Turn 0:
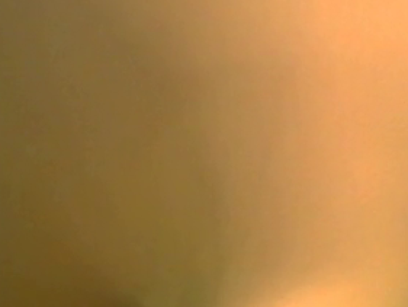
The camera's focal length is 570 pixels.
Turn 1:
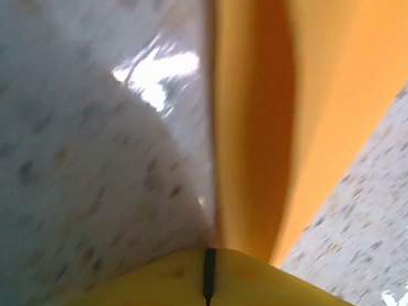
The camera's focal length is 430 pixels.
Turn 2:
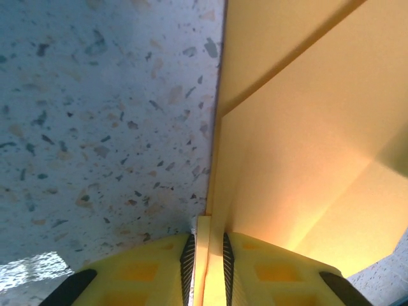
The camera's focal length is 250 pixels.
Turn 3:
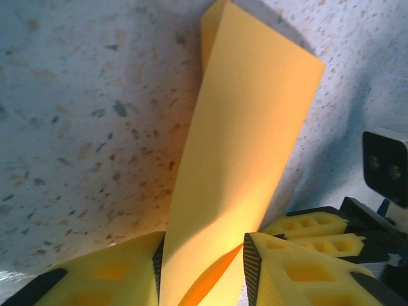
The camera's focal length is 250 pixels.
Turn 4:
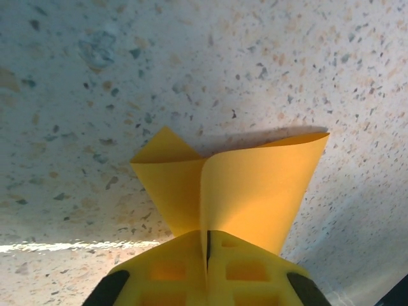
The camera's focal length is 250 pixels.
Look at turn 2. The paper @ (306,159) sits 94 mm from the camera.
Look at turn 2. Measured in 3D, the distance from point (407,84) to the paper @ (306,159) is 47 mm.
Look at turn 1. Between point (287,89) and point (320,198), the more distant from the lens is point (320,198).
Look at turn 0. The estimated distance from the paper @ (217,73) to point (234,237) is 29 mm.
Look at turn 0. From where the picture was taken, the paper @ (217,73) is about 76 mm away.
